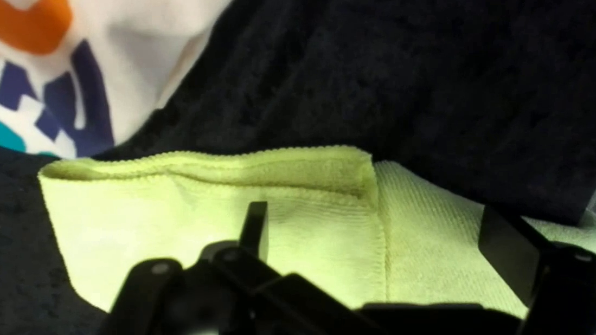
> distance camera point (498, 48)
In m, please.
0.152 meters
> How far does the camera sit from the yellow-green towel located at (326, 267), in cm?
17.7 centimeters
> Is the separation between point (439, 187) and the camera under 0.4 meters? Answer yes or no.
yes
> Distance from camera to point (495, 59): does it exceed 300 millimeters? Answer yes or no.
no
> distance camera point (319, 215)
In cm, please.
16.8 centimeters
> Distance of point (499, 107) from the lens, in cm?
16.4 centimeters
